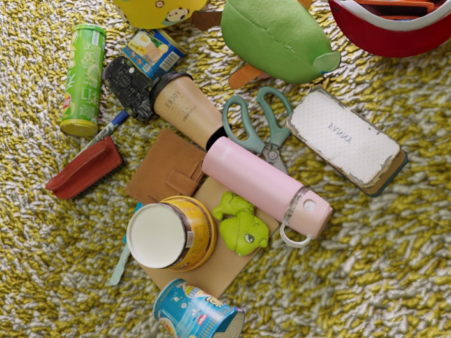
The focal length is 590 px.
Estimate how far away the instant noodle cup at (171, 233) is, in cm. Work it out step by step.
Edges: (126, 233), (217, 233)
True size across the line of sight ≈ 13.6 cm
Apparent size = 217 - 126 = 91 px
Distance from the camera = focal length * true size / apparent size = 590 * 13.6 / 91 = 88.2 cm
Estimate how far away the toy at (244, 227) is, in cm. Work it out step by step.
Edges: (226, 191), (263, 247)
True size across the line of sight ≈ 10.3 cm
Apparent size = sqrt((263 - 226)^2 + (247 - 191)^2) = 67 px
Distance from the camera = focal length * true size / apparent size = 590 * 10.3 / 67 = 90.7 cm
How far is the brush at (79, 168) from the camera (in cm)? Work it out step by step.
Edges: (48, 190), (114, 143)
True size across the line of sight ≈ 14.6 cm
Apparent size = sqrt((114 - 48)^2 + (190 - 143)^2) = 81 px
Distance from the camera = focal length * true size / apparent size = 590 * 14.6 / 81 = 106.3 cm
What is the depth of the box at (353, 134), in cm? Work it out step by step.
Edges: (299, 103), (394, 177)
True size across the line of sight ≈ 17.8 cm
Apparent size = sqrt((394 - 299)^2 + (177 - 103)^2) = 120 px
Distance from the camera = focal length * true size / apparent size = 590 * 17.8 / 120 = 87.5 cm
